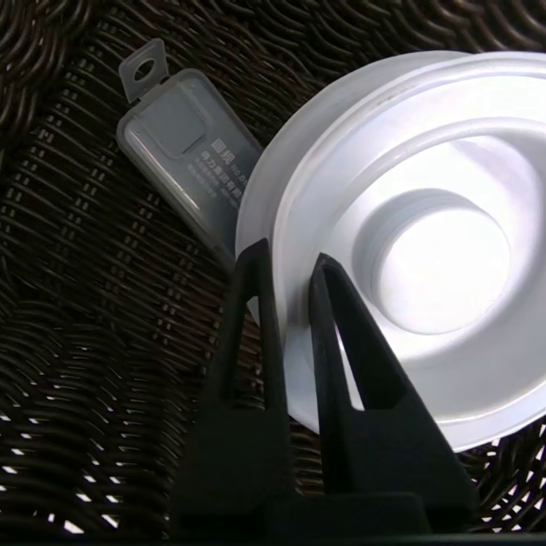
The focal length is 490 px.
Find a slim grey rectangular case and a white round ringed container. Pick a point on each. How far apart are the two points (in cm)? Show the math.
Slim grey rectangular case: pixel (193, 145), depth ≈ 15.9 cm
White round ringed container: pixel (482, 243), depth ≈ 16.2 cm
Offset across the image ≈ 10.1 cm
Depth offset = 16.2 - 15.9 = 0.3 cm
Total distance = √(offset across the image² + depth offset²) = √(10.1² + 0.3²) = 10.1 cm
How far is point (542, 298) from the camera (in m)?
0.17
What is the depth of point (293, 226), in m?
0.15
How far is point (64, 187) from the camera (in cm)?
16.7
